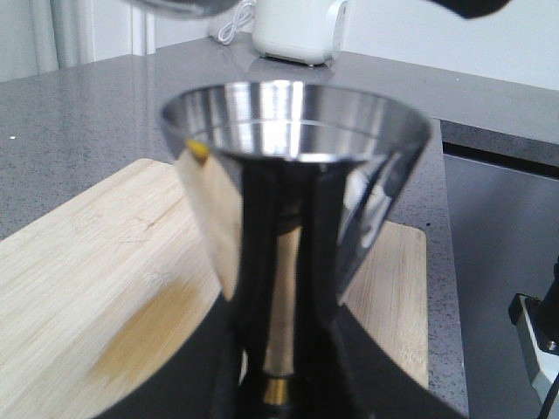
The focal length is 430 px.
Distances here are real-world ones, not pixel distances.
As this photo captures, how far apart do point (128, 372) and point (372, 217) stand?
18.5 centimetres

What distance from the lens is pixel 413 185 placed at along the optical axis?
506 millimetres

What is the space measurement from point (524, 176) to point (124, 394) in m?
0.801

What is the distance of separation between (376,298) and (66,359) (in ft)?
0.607

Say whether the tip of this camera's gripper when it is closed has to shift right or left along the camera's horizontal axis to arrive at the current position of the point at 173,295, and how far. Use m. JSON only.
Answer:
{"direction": "left", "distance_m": 0.065}

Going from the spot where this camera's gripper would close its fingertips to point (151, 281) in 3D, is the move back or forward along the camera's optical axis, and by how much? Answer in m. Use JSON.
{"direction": "forward", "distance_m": 0.156}

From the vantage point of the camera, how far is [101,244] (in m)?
0.297

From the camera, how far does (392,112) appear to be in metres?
0.121

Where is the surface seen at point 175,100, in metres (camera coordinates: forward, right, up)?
(0.102, -0.025, 0.021)

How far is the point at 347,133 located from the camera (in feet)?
0.393

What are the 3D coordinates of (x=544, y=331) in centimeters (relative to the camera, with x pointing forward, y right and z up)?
(39.1, 23.8, -12.6)

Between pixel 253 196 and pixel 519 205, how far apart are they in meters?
0.814

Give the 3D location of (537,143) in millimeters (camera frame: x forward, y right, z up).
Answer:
(738, 437, 81)

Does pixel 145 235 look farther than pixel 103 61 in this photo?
No

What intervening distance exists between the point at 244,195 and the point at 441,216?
42.1cm

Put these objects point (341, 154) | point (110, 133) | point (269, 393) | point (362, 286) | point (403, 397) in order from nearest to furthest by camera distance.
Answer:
1. point (403, 397)
2. point (269, 393)
3. point (341, 154)
4. point (362, 286)
5. point (110, 133)

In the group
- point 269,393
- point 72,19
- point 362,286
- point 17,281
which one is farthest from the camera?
point 72,19

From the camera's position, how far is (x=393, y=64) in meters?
1.224

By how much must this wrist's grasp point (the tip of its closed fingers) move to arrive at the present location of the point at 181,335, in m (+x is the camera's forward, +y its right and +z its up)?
(0.120, -0.054, -0.046)

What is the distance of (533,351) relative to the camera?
1.207 feet

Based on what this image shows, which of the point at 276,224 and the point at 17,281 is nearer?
the point at 276,224

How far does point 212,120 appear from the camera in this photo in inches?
4.37

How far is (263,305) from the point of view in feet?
0.242

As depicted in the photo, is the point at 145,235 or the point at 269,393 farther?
the point at 145,235

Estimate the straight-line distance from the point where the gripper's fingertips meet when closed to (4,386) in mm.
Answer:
160

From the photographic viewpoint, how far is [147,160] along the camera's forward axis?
1.381 feet

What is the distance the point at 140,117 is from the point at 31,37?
0.795ft
